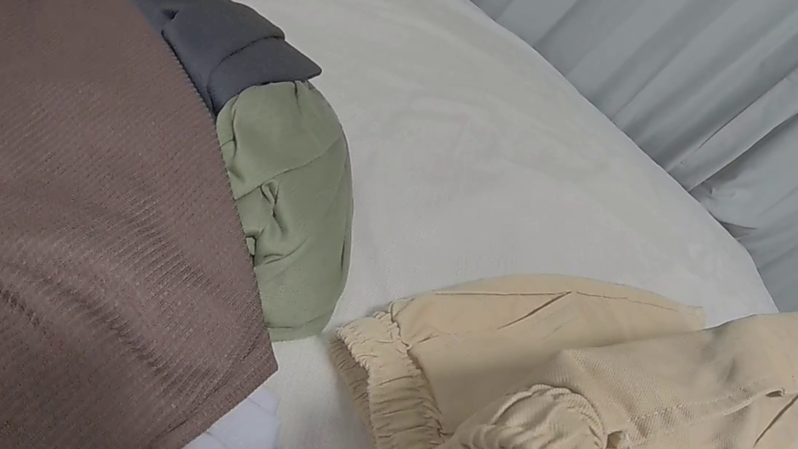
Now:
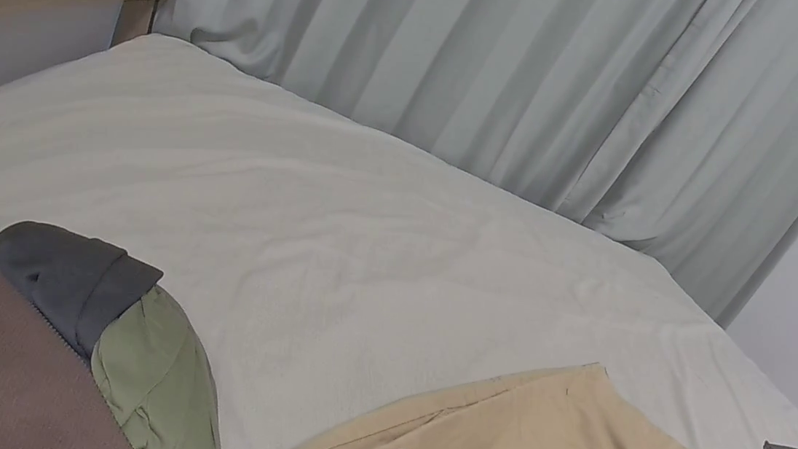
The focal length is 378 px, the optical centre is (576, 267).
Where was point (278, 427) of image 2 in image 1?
[416, 269]
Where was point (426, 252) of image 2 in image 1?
[566, 160]
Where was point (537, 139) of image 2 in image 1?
[672, 94]
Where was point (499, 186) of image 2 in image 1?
[623, 130]
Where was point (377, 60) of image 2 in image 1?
out of view
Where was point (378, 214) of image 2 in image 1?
[525, 110]
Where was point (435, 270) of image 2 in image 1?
[574, 179]
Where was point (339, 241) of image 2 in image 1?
[491, 118]
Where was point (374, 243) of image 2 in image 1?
[522, 133]
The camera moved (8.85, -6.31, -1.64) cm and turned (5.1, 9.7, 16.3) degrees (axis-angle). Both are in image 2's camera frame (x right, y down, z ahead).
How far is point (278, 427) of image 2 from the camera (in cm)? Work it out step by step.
Same point in image 1: (416, 269)
Lens distortion: too large to triangulate
Depth ≈ 21.6 cm
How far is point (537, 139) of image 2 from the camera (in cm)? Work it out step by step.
Same point in image 1: (672, 94)
Lens distortion: too large to triangulate
Depth ≈ 123.1 cm
